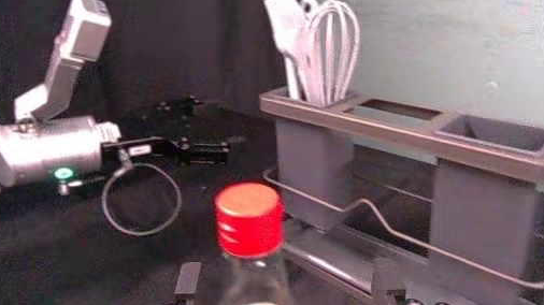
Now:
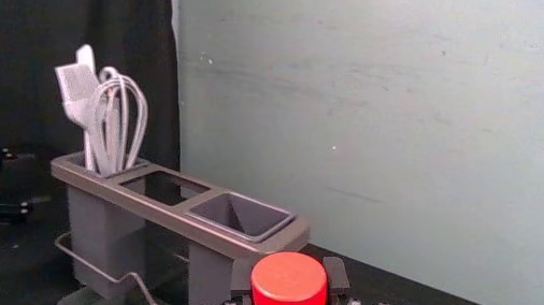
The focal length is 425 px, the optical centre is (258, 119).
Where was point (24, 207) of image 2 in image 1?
[225, 147]
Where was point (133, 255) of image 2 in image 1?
[344, 187]
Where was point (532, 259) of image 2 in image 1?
out of view
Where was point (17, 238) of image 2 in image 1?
[203, 181]
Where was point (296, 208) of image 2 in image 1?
hidden
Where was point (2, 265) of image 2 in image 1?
[199, 203]
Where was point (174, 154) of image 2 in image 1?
hidden
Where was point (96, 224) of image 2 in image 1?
[312, 156]
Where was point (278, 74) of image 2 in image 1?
[426, 9]
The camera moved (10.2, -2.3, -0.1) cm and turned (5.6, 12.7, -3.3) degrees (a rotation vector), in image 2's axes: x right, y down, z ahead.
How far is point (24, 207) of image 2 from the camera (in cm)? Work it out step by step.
Same point in image 1: (225, 147)
Lens distortion: small
With the camera's turn undone = (225, 147) rotated by (-5.6, -12.7, 3.3) degrees = (123, 187)
Parallax in x = 123 - 24 = 99 px
Pixels from centre = 123 - 258 = -135 px
Depth = (focal length * move right - pixels from centre * move ahead) / parallax = (425 * 10.2 - (-135) * (-0.1)) / 99 = (4335 - 13.5) / 99 = 4321.5 / 99 = 43.7 cm
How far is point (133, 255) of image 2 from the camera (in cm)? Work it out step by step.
Same point in image 1: (344, 187)
Lens distortion: small
With the camera's turn undone = (344, 187) rotated by (-5.6, -12.7, 3.3) degrees = (244, 231)
Parallax in x = 244 - 133 = 111 px
Pixels from centre = 244 - 258 = -14 px
Depth = (focal length * move right - pixels from centre * move ahead) / parallax = (425 * 10.2 - (-14) * (-0.1)) / 111 = (4335 - 1.4) / 111 = 4333.6 / 111 = 39.0 cm
